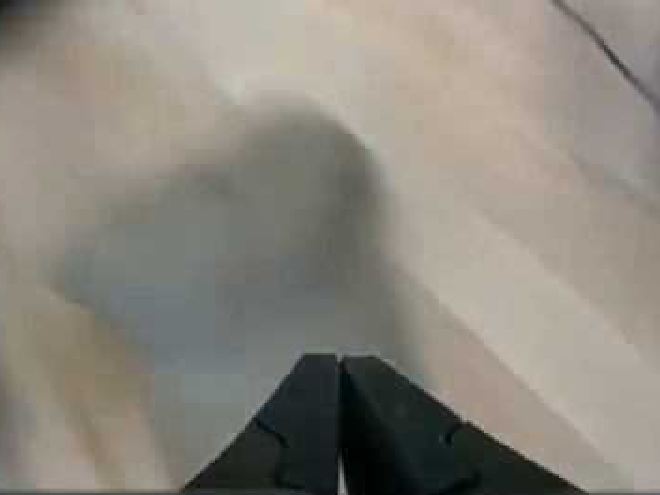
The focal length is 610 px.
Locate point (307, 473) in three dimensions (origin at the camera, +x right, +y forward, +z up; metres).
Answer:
(-0.002, 0.061, -0.023)

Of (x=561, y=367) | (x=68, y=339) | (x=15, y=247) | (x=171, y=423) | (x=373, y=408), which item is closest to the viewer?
(x=373, y=408)

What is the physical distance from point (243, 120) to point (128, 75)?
0.118m

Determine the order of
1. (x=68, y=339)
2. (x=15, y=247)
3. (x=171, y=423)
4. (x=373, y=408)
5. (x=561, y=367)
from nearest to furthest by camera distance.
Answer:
(x=373, y=408) → (x=561, y=367) → (x=171, y=423) → (x=68, y=339) → (x=15, y=247)

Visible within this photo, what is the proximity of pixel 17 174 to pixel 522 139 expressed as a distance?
13.74 inches

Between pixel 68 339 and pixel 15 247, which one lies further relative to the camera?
pixel 15 247

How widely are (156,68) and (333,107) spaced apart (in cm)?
15.2

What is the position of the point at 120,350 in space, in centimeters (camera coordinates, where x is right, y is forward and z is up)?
(-12.2, 34.1, -6.0)

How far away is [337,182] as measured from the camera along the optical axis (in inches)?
11.26

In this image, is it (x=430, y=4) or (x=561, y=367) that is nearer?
(x=561, y=367)

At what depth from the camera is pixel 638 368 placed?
0.269 metres

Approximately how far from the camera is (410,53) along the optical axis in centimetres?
38.1

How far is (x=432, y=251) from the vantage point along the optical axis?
1.044ft

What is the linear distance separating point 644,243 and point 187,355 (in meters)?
0.217

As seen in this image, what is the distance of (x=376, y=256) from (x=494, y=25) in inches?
6.51

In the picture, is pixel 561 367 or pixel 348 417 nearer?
pixel 348 417

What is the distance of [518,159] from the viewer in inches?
12.96

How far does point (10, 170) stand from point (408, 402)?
17.39 inches

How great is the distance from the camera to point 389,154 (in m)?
0.352

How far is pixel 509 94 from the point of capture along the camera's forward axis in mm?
348

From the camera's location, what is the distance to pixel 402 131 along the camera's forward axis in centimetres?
35.6

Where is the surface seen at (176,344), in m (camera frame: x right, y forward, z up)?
(-0.069, 0.266, -0.044)

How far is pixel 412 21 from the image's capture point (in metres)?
0.392
